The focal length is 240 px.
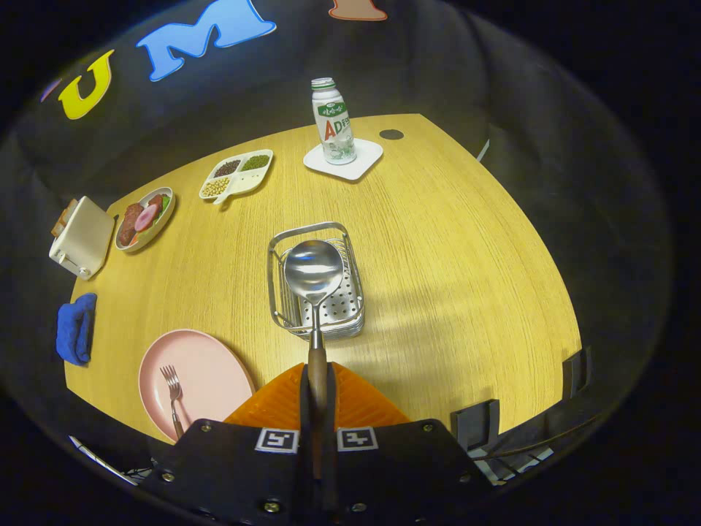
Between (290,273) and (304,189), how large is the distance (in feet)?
0.915

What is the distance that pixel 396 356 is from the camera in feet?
0.753

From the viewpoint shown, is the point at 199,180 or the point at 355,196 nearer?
the point at 355,196

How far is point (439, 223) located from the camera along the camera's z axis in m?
0.318

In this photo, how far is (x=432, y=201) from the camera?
0.342 metres

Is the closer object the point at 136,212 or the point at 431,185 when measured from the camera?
the point at 431,185

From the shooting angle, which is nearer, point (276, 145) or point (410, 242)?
point (410, 242)

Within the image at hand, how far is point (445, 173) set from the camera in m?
0.378

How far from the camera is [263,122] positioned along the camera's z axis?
515 millimetres

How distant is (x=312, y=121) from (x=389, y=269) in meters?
0.542

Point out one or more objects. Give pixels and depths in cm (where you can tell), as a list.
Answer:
- bottle (334,120): 32.6 cm
- smooth pink plate (206,372): 22.4 cm
- white square coaster (363,161): 40.9 cm
- wire cutlery holder (282,292)
- spoon (313,272)
- fork (174,391): 20.7 cm

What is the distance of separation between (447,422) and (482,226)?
0.958 feet

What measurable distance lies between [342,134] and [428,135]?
0.240m

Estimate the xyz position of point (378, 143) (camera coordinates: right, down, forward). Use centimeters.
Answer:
(6.8, -29.2, 45.2)

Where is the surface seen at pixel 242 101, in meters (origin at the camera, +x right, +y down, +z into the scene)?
(-0.255, -0.488, 0.432)

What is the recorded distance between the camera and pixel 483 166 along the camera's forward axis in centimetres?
38.6

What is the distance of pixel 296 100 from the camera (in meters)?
0.472

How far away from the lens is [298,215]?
35.6 cm
